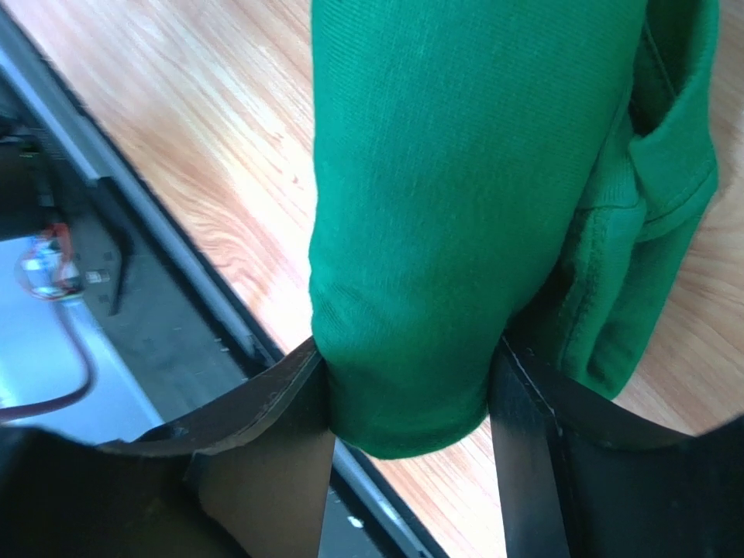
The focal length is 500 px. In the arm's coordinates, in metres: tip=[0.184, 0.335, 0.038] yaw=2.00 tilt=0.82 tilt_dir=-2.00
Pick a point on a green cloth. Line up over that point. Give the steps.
Green cloth: at (514, 160)
Spot straight below the gripper: (456, 309)
Gap right in the image ≈ 0.043 m
Gap up in the image ≈ 0.054 m
Image right, in the arm's axes = (cos(yaw), sin(yaw)) = (cos(2.00), sin(2.00)) = (-0.416, 0.909)
Image up, in the arm's axes = (-sin(yaw), cos(yaw)) = (-0.909, -0.416)
Move = gap right * image right + gap up * image up = 0.043 * (-0.416, 0.909) + 0.054 * (-0.909, -0.416) = (-0.067, 0.017) m
New position = tip + move = (0.184, 0.335) + (-0.067, 0.017) = (0.117, 0.352) m
Distance to move = sqrt((-0.067)^2 + 0.017^2) = 0.069 m
Lined up before the move (within 0.02 m)? 0.069 >= 0.02, so no
